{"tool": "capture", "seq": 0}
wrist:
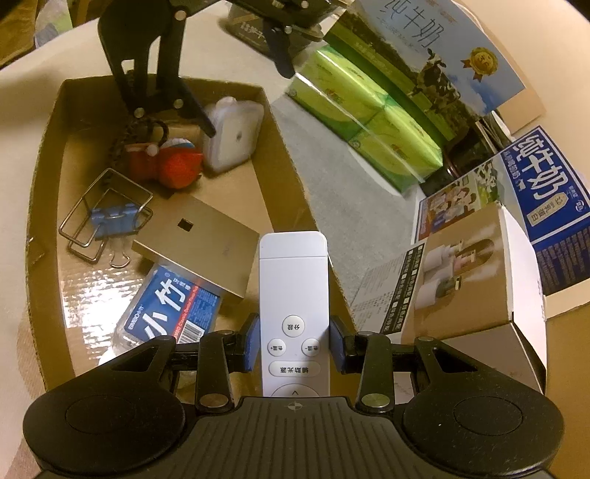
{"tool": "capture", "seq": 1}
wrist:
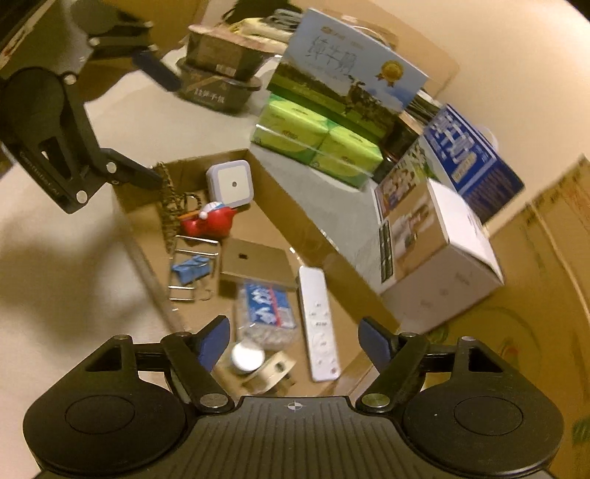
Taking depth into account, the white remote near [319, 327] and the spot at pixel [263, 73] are 59 cm apart.
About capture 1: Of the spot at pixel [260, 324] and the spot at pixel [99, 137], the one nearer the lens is the spot at pixel [260, 324].
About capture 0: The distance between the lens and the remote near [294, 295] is 14 cm.
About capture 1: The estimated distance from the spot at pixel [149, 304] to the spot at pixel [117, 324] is 4 cm.
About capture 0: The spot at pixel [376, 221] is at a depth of 37 cm.
